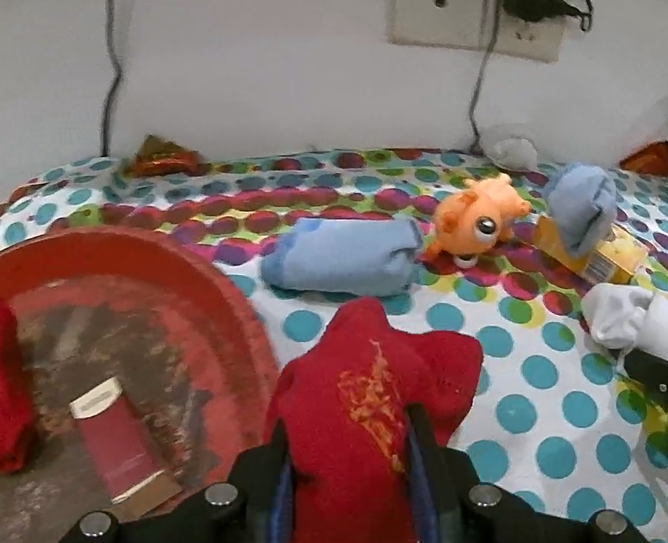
Which lies at a shorter distance from the camera: the round red tray at pixel (214, 301) or the spot at (142, 155)?
=> The round red tray at pixel (214, 301).
Is the fuzzy red sock at pixel (369, 431) nearer to the camera than the spot at (655, 317), or the other way round?
=> The fuzzy red sock at pixel (369, 431).
In this picture, how far from the camera is the spot at (286, 440)?
=> 0.093 m.
Say which is nearer to the lens: the flat dark-red packet at pixel (122, 449) or the spot at (9, 347).
=> The flat dark-red packet at pixel (122, 449).
Find which of the spot at (632, 417) and the spot at (481, 538) lies farther from the camera.
=> The spot at (632, 417).
What is the distance between the camera and the spot at (183, 290)?
=> 0.259 m.
Measure the straight-line distance from the fuzzy red sock at pixel (369, 431) to the spot at (481, 538).
=> 0.038 m.
